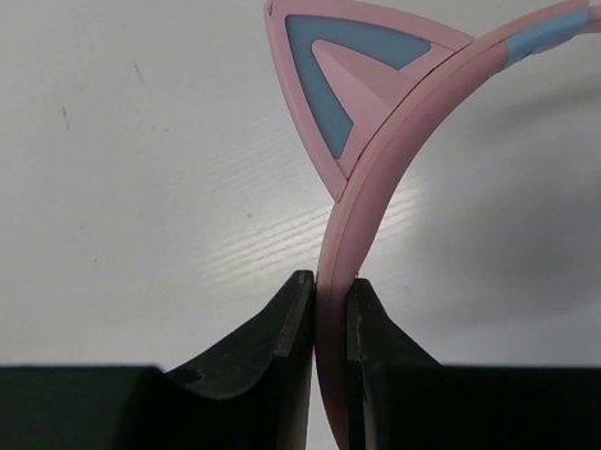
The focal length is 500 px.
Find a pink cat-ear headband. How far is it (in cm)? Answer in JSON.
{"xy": [370, 74], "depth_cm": 12.7}
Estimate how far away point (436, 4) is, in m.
0.296
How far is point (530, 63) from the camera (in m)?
0.288
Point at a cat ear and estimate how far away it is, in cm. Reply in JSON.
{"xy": [349, 59], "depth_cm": 12.8}
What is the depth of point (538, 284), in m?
0.293
